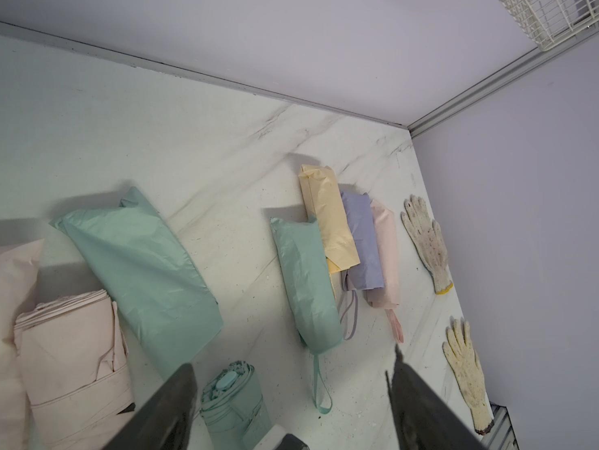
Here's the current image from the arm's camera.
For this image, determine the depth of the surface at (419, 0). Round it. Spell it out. Thirty-nine centimetres
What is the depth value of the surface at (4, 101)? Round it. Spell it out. Twenty-six centimetres
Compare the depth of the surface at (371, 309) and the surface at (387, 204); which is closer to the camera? The surface at (371, 309)
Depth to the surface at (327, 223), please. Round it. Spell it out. Forty-two centimetres
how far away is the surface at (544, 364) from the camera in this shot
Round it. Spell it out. Sixty-three centimetres
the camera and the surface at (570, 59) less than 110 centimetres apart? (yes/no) Yes
